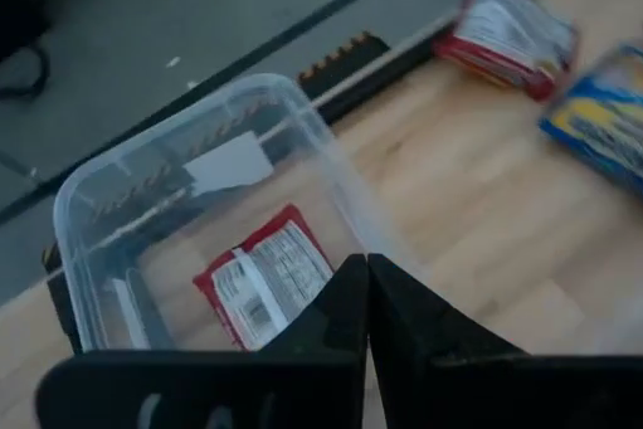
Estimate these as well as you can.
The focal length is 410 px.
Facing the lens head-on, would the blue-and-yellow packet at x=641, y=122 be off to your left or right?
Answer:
Left.
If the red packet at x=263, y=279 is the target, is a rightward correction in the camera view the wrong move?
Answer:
Yes.
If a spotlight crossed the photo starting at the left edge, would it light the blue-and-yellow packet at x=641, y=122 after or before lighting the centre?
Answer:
After.
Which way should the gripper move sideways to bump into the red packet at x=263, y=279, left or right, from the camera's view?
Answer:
Left.
